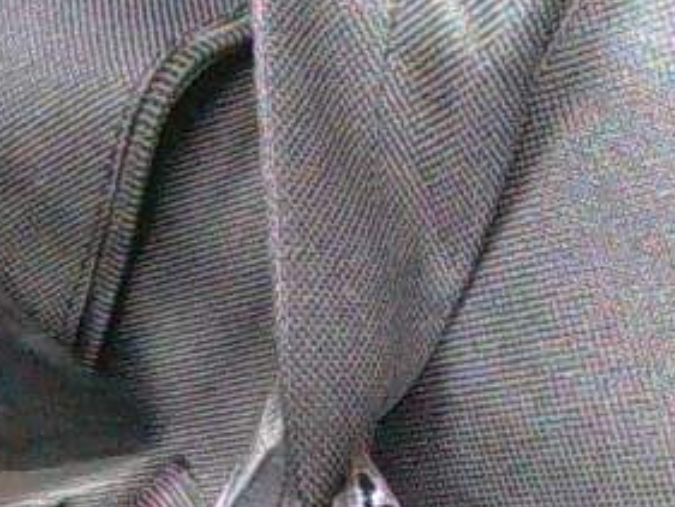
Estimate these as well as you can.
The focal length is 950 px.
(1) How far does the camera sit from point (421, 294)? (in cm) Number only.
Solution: 13.6
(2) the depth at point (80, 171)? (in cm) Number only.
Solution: 16.1
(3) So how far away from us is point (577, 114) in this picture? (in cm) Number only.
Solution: 13.3
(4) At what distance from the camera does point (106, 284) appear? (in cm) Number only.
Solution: 16.8
